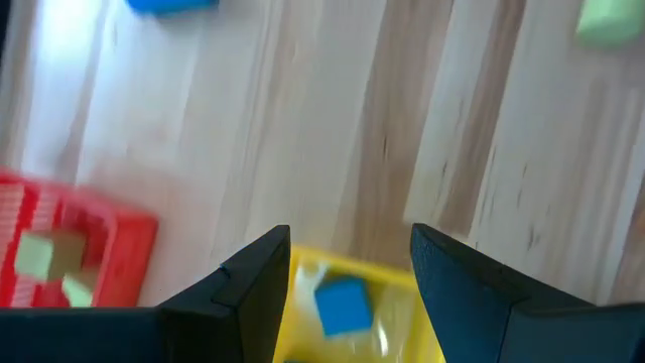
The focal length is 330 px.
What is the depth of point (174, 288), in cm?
25.7
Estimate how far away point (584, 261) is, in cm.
20.3
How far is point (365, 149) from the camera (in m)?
0.23
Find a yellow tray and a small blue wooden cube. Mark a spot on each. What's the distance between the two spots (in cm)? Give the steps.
Yellow tray: pixel (399, 342), depth ≈ 22.4 cm
Small blue wooden cube: pixel (341, 296), depth ≈ 19.9 cm
Gap across the image ≈ 5.8 cm
Depth gap = 22.4 - 19.9 = 2.5 cm
Distance = √(gap across the image² + depth gap²) = √(5.8² + 2.5²) = 6.3 cm
